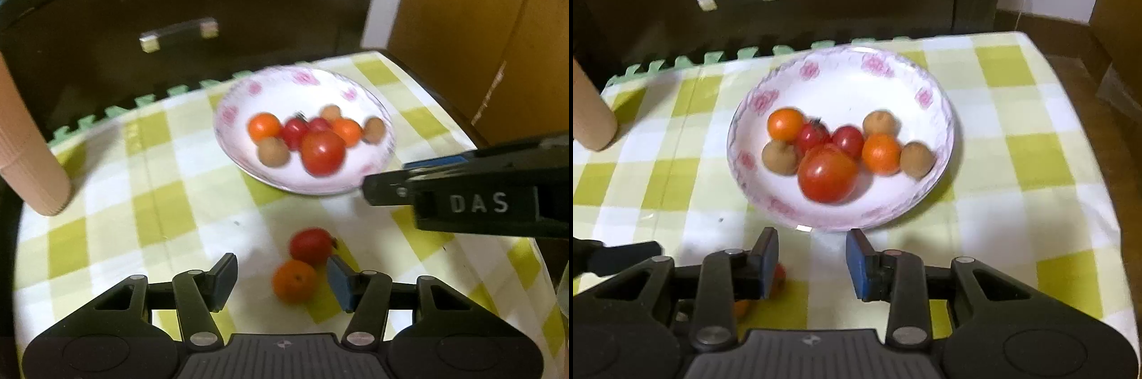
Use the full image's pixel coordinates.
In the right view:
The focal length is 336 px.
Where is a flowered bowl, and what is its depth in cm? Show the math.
Location: (938, 134)
Edges: (727, 138), (953, 138)
Size in the image = 953 - 727 = 226 px
True size ≈ 17.9 cm
Distance from the camera = focal length · true size / size in the image = 336 · 17.9 / 226 = 26.6 cm
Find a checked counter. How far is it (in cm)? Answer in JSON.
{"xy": [1032, 162], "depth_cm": 23.5}
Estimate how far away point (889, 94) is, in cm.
29.1
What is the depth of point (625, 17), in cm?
35.6
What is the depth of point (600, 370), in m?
0.040
